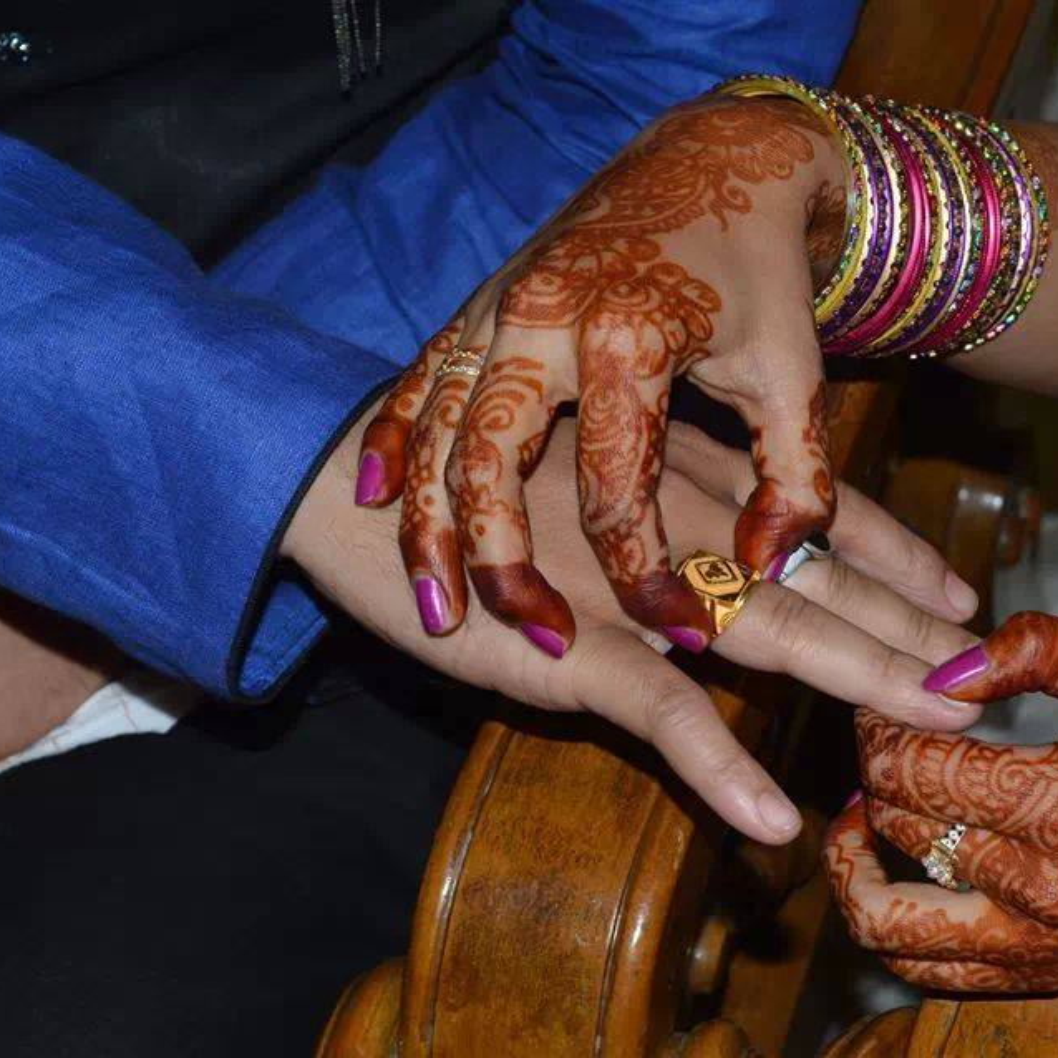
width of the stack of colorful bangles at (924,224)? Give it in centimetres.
6.4 centimetres
